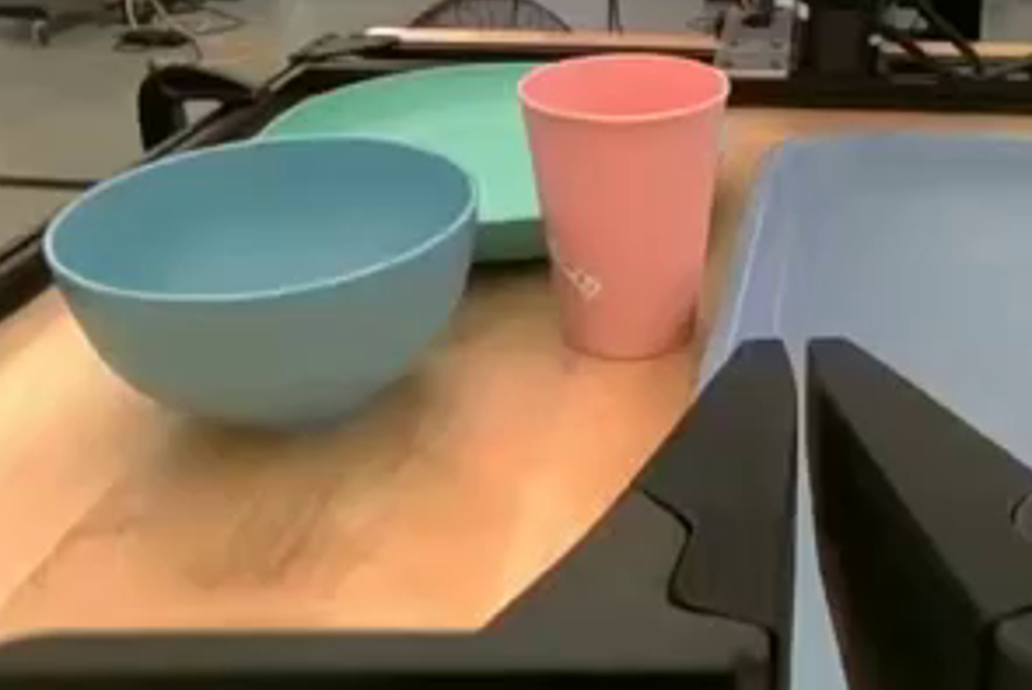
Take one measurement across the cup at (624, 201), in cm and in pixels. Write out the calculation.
Actual span: about 12.5 cm
Endpoints: (624, 57), (624, 359)
Apparent span = 359 - 57 = 302 px
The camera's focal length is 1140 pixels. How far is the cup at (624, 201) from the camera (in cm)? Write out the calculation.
Depth = focal length * actual span / apparent span = 1140 * 12.5 / 302 = 47.2 cm
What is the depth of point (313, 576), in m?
0.350
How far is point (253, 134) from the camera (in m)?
0.716
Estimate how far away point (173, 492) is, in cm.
38.5
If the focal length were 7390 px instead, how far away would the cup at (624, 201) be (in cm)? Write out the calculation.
Depth = focal length * actual span / apparent span = 7390 * 12.5 / 302 = 305.9 cm
